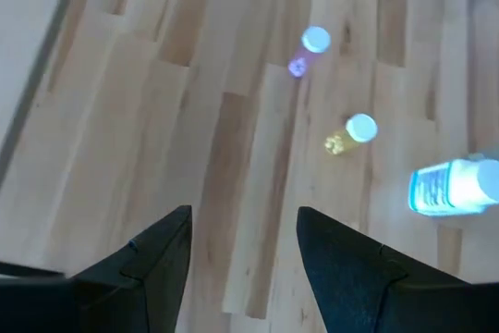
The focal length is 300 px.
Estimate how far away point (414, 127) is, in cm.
36.3
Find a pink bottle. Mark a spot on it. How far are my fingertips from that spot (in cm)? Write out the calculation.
Where the fingertips would meet: pixel (250, 221), depth: about 11.0 cm
Pink bottle: pixel (316, 40), depth: about 30.2 cm
Forward = object depth - fingertip depth = 30.2 - 11.0 = 19.2 cm
Right of the fingertips: about 8.5 cm
Down from the fingertips: about -14.9 cm
Straight-line distance = sqrt(forward^2 + right^2 + down^2) = sqrt(19.2^2 + 8.5^2 + (-14.9)^2) = 25.7 cm
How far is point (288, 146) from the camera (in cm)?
33.8
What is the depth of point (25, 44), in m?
0.172
